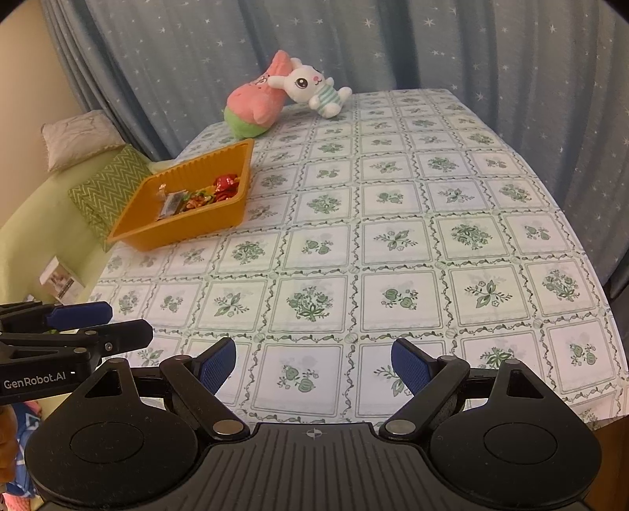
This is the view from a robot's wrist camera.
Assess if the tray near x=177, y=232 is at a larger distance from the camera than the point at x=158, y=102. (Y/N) N
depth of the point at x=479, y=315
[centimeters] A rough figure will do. 27 centimeters
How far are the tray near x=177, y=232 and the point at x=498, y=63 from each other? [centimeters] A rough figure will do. 97 centimeters
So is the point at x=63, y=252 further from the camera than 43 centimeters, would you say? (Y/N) Y
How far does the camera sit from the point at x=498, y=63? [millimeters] 581 millimeters
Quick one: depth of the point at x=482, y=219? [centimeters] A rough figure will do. 35 centimeters
